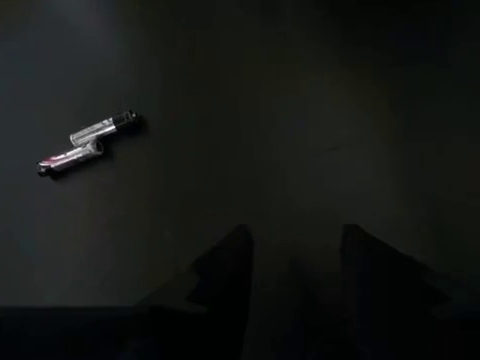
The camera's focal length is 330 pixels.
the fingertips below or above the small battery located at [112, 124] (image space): below
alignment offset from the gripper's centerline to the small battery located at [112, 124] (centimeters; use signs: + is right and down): (-9.9, -2.3)
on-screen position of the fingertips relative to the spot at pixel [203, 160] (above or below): below
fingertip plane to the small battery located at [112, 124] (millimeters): 94
